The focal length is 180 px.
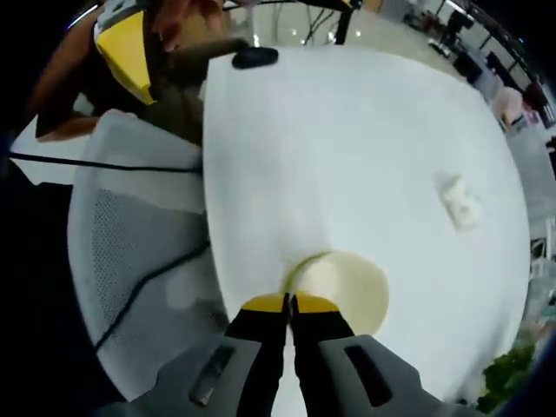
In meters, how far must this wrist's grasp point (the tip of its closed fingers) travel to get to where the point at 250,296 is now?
0.12

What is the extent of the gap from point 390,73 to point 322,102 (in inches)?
9.96

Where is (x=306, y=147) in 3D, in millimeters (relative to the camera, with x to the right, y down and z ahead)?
(27, -93, 255)

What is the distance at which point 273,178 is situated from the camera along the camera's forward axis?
244mm

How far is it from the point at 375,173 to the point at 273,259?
0.19 meters

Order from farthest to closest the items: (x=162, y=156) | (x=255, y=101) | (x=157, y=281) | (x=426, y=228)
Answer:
(x=255, y=101) → (x=426, y=228) → (x=162, y=156) → (x=157, y=281)

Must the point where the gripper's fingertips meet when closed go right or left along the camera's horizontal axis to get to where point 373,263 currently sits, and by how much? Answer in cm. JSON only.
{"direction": "right", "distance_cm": 10.1}

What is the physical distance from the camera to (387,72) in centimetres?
30.6

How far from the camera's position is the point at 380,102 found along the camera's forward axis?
0.919 feet

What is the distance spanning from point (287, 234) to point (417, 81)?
53.1 cm

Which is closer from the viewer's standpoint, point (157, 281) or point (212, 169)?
point (157, 281)

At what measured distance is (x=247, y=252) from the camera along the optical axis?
0.738ft

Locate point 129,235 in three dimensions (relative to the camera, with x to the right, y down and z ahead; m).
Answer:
(-0.171, 0.027, 0.145)

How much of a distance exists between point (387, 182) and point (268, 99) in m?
0.24

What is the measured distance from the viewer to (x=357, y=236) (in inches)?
9.10

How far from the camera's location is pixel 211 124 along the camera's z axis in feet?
0.86

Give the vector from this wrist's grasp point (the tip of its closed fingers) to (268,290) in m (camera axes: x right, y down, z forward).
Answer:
(-0.035, 0.044, 0.088)

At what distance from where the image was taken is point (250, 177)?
0.24 metres

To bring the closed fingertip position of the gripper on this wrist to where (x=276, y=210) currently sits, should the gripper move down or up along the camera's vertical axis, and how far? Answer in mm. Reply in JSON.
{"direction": "up", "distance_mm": 56}

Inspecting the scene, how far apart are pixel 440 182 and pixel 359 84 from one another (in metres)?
0.25

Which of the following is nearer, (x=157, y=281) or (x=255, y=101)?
(x=157, y=281)

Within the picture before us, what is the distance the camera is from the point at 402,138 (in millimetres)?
265

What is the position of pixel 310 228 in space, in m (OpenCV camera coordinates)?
(0.030, 0.021, 0.232)

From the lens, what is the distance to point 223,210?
235 millimetres

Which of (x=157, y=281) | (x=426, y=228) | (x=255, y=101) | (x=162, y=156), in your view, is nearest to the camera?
(x=157, y=281)
